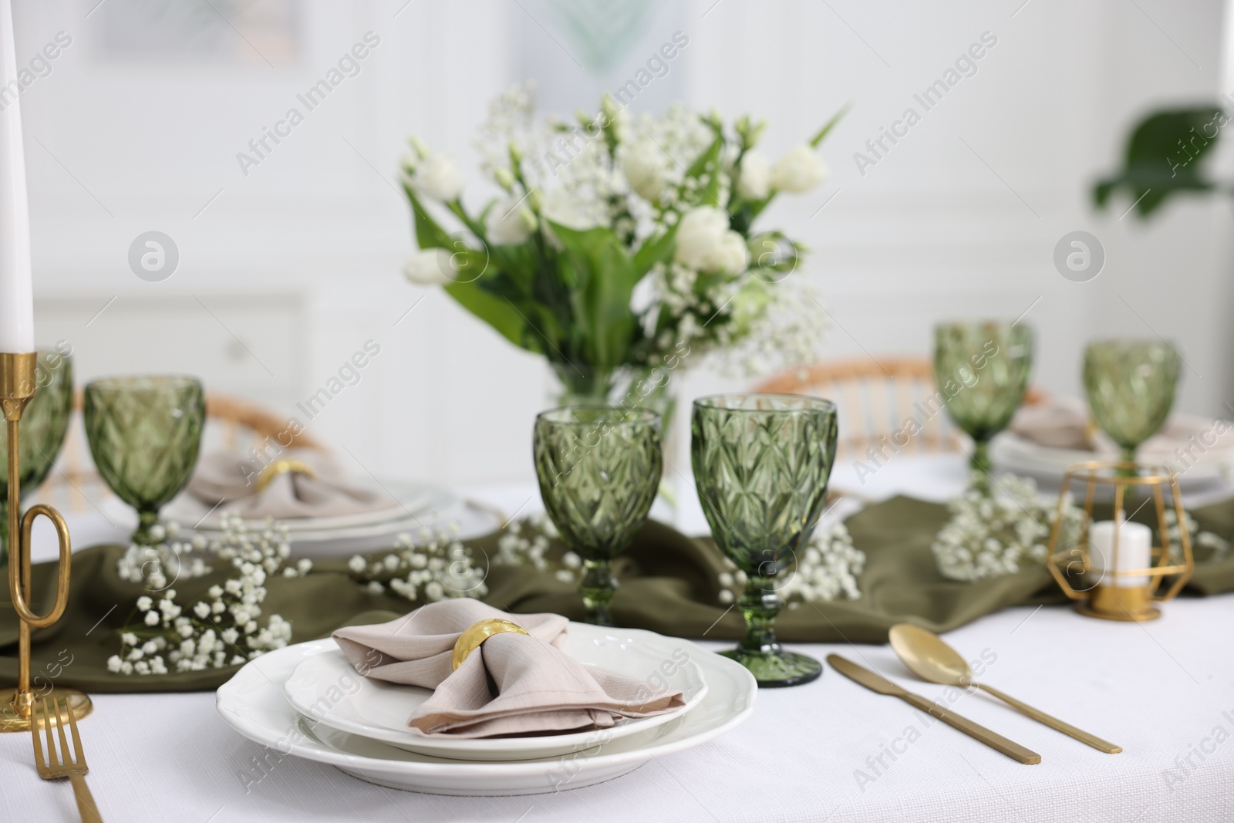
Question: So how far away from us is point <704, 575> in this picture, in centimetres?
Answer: 115.0 cm.

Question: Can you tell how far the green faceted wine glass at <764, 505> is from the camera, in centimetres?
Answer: 98.5 cm.

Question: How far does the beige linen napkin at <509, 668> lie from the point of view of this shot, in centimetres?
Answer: 86.5 cm.

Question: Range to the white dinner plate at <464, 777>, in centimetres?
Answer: 81.7 cm.

